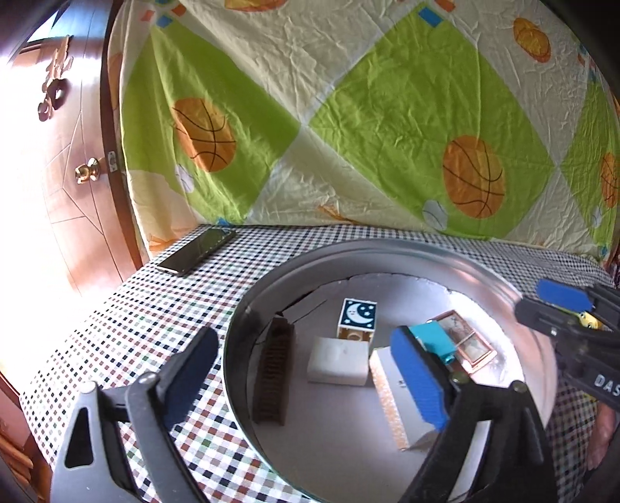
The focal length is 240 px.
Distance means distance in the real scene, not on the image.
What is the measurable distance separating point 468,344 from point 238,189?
43.4cm

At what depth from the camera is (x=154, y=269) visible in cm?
35.7

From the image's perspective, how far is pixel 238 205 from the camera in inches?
17.19

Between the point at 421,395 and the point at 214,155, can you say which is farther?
the point at 214,155

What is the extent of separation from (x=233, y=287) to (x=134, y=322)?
147 mm

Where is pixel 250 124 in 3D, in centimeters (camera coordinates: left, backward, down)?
(9.5, -36.7, -25.4)

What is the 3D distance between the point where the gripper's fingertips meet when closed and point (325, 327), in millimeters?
109

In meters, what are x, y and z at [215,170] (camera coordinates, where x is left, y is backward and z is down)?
(0.167, -0.405, -0.179)

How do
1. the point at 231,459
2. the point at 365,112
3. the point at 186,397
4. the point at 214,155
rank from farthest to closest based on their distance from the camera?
the point at 214,155
the point at 365,112
the point at 231,459
the point at 186,397

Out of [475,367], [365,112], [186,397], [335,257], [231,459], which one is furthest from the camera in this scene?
[365,112]

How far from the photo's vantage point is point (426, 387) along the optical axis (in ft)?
0.235

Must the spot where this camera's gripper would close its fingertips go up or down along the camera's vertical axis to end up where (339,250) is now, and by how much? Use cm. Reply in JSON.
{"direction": "up", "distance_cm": 5.0}

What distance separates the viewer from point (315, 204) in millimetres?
441

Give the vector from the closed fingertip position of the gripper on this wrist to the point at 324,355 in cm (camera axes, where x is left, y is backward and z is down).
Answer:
(-1.7, -4.7, 3.8)

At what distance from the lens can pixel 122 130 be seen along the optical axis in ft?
1.147

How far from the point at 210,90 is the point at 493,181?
56.0 centimetres

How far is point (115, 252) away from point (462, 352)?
0.803 meters

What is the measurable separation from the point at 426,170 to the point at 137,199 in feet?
2.001

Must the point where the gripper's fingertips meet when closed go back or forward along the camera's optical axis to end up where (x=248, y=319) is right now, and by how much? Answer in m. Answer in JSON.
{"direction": "forward", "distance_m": 0.064}

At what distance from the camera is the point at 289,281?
241 mm

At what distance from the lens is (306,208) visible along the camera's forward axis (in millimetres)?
448

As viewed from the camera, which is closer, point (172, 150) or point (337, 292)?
point (337, 292)

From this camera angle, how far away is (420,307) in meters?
0.243

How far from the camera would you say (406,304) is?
249mm

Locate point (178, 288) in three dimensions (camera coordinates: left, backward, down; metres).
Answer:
(0.180, -0.307, 0.035)

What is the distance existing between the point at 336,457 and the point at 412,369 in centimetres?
9.9
